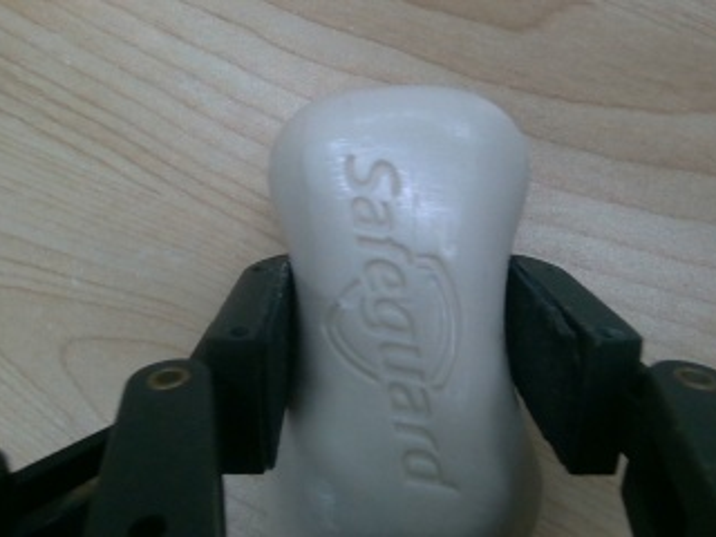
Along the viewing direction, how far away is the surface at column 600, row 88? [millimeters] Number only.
113

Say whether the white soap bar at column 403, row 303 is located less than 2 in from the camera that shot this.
no

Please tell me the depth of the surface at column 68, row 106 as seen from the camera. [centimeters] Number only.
12

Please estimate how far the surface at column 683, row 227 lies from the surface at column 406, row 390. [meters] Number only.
0.08

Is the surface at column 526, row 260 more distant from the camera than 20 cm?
no

